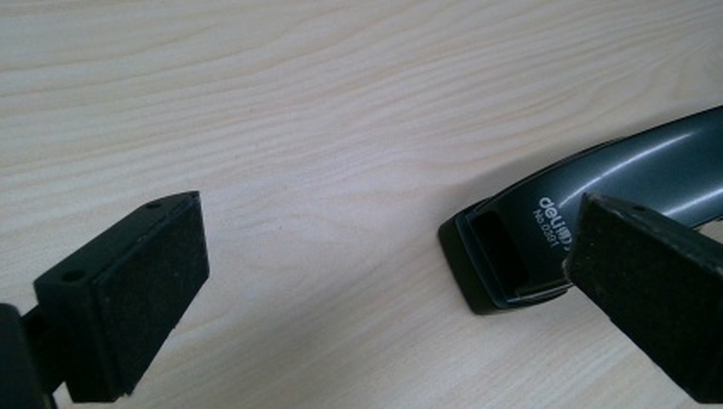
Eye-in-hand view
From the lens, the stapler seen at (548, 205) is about 141 mm away.
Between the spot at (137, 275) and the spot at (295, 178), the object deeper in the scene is the spot at (295, 178).
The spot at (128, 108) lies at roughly 168 mm from the camera.
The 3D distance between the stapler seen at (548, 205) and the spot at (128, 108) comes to 186 mm.
